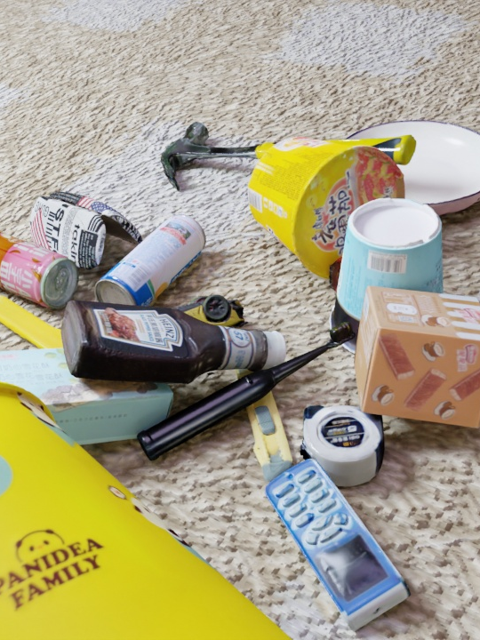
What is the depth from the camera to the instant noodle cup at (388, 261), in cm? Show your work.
Opposite edges: (356, 208), (356, 329)
Physical size across the view ≈ 10.9 cm
Size in the image = 329 − 208 = 121 px
Focal length ≈ 820 px
Depth = focal length × physical size / size in the image = 820 × 10.9 / 121 = 73.9 cm
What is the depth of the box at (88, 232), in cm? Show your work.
Opposite edges: (46, 196), (136, 244)
Physical size across the view ≈ 11.4 cm
Size in the image = √((136 − 46)² + (244 − 196)²) = 102 px
Depth = focal length × physical size / size in the image = 820 × 11.4 / 102 = 91.6 cm
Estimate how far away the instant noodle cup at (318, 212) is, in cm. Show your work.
Opposite edges: (247, 196), (405, 196)
Physical size across the view ≈ 16.4 cm
Size in the image = 405 − 247 = 158 px
Depth = focal length × physical size / size in the image = 820 × 16.4 / 158 = 85.1 cm
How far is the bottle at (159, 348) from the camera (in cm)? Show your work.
Opposite edges: (61, 339), (285, 355)
Physical size across the view ≈ 19.3 cm
Size in the image = √((285 − 61)² + (355 − 339)²) = 225 px
Depth = focal length × physical size / size in the image = 820 × 19.3 / 225 = 70.3 cm
